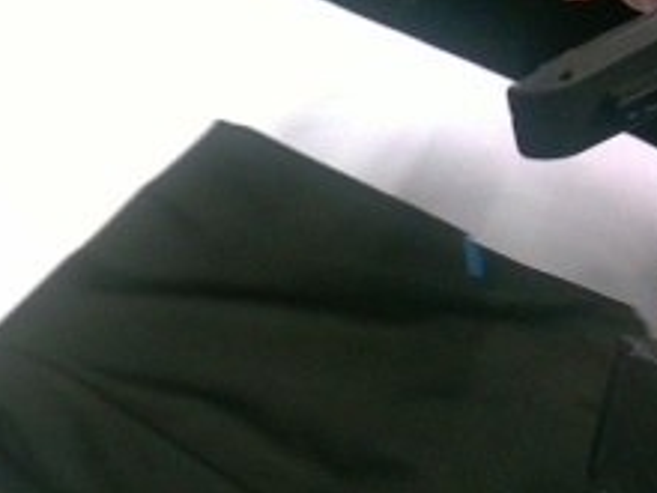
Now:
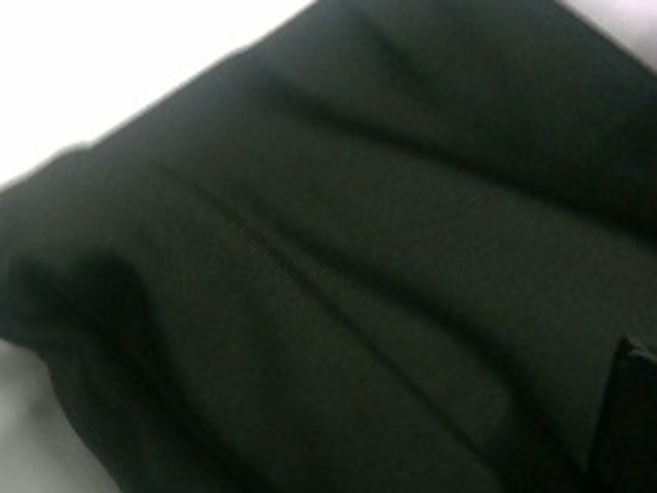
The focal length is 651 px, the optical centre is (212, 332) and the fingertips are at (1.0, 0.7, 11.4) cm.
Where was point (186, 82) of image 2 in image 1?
[37, 285]
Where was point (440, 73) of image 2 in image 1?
[222, 226]
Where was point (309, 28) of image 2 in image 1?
[124, 222]
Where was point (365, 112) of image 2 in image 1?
[168, 272]
